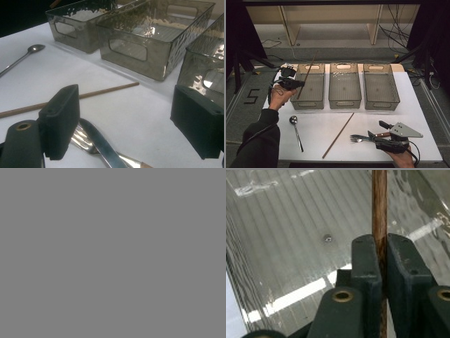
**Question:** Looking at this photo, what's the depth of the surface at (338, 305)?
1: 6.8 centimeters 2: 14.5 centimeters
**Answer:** 1

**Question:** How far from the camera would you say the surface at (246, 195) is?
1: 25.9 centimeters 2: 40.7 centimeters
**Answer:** 1

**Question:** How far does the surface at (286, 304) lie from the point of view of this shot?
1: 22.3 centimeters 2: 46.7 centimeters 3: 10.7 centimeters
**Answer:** 1

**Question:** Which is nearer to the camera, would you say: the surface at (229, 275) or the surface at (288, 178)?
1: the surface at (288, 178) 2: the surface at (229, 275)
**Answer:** 2

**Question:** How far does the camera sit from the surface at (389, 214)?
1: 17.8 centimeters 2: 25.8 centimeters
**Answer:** 2

